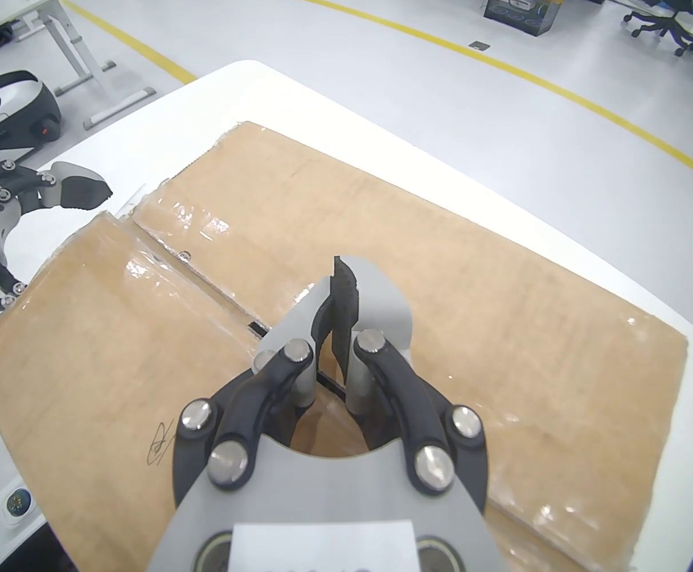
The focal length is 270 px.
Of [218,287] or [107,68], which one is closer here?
[218,287]

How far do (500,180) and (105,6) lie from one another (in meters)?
4.197

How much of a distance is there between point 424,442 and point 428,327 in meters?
0.074

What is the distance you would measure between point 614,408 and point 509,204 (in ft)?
1.042

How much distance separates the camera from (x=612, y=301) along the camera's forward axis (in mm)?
133

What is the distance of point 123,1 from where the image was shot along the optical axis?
2359mm

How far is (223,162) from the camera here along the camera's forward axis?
187 millimetres

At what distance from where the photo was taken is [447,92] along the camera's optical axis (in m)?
1.496

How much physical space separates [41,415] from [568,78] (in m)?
2.529

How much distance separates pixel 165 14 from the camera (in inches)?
82.81

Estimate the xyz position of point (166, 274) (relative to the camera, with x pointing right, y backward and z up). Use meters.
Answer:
(-0.098, -0.143, 0.006)

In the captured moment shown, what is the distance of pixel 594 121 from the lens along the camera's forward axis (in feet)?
4.594

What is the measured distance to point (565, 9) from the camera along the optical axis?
2079mm

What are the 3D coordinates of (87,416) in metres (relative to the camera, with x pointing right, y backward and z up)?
(-0.117, -0.114, -0.060)

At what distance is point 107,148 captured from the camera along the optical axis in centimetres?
45.2

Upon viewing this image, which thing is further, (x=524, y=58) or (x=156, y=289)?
(x=524, y=58)

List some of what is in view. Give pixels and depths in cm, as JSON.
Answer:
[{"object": "box", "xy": [466, 307], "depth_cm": 13.5}]

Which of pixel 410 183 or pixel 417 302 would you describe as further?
pixel 410 183
